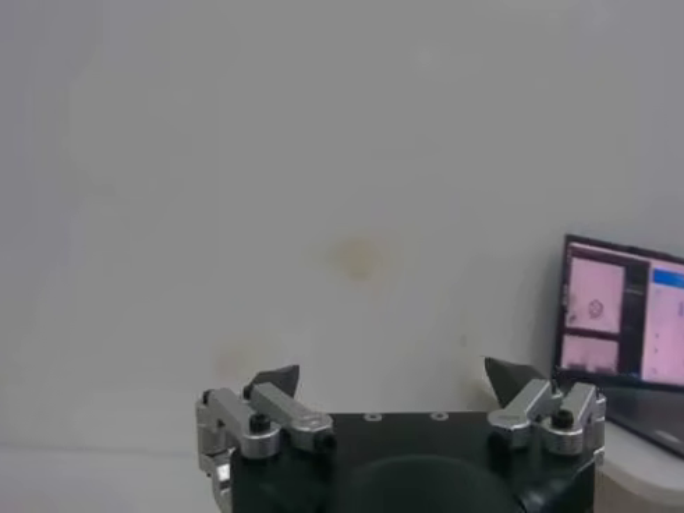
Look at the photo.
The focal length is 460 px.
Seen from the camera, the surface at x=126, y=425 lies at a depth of 645 mm.
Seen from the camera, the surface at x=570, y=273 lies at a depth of 745 mm.
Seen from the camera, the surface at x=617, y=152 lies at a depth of 801 mm.
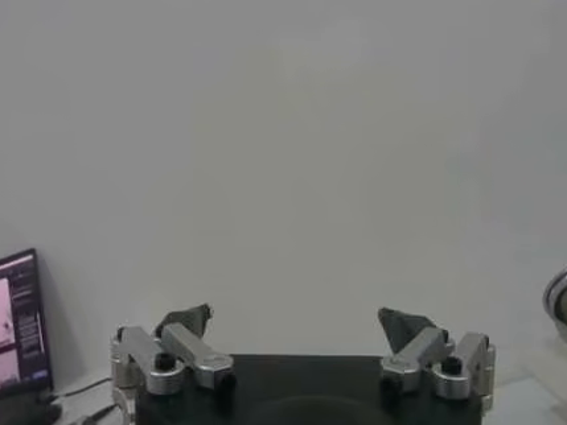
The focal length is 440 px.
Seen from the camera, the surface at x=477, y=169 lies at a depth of 669 mm.
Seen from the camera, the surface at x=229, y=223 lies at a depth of 755 mm.
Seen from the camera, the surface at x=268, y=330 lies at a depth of 754 mm.
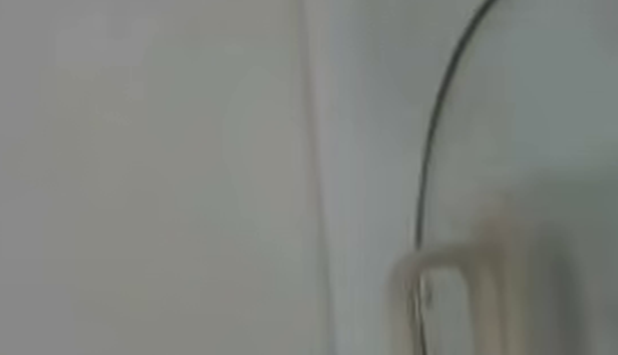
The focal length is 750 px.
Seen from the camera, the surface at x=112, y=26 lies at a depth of 609 mm.
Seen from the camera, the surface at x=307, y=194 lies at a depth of 627 mm.
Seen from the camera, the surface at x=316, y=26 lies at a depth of 593 mm.
